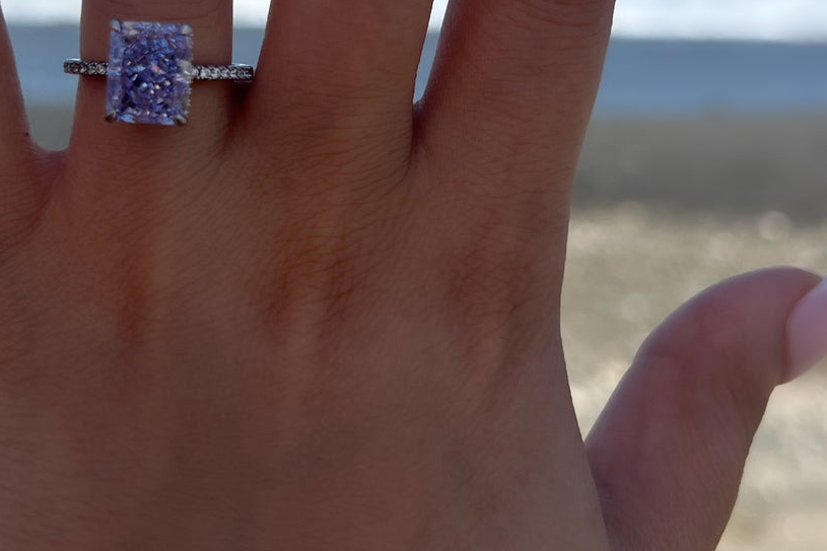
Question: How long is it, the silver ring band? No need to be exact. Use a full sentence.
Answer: At full length, the silver ring band measures close to 2 cm.

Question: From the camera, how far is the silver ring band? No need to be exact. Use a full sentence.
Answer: Relative to the camera, the silver ring band sits at a depth of 19 cm.

